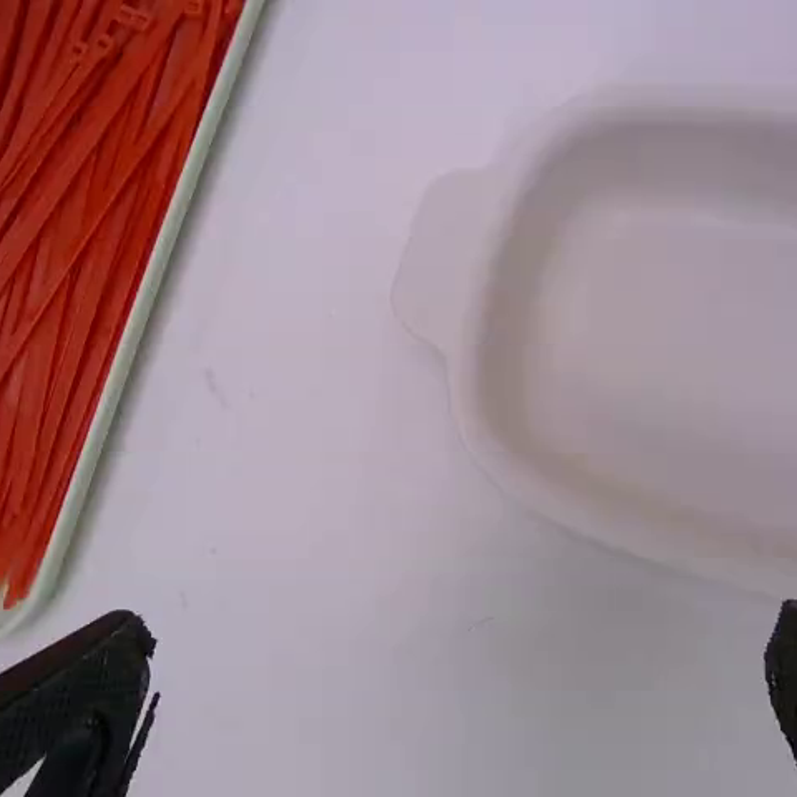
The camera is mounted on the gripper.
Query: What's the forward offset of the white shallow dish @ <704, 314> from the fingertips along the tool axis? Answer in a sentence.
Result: Along the tool axis, the white shallow dish @ <704, 314> sits beyond the tool tip by 15.4 cm.
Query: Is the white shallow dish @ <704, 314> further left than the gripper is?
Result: no
